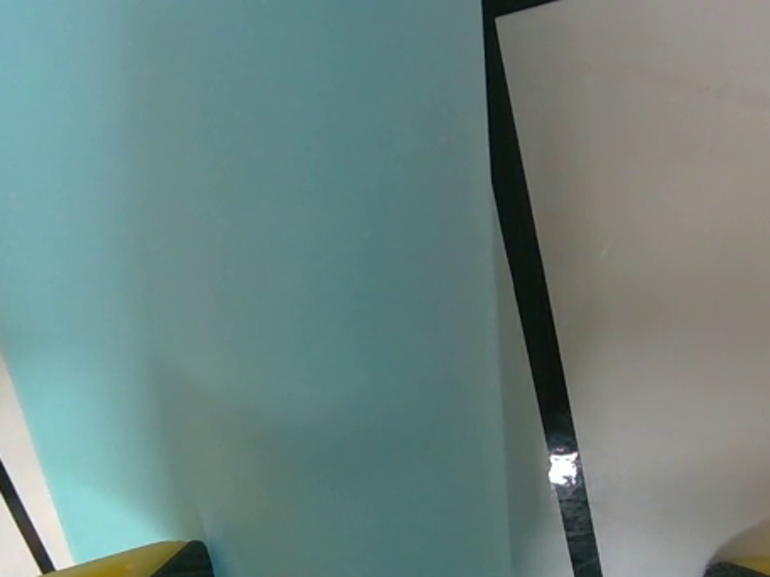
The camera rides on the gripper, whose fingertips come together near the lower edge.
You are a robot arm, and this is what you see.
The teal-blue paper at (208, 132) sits 66 mm from the gripper's fingertips.
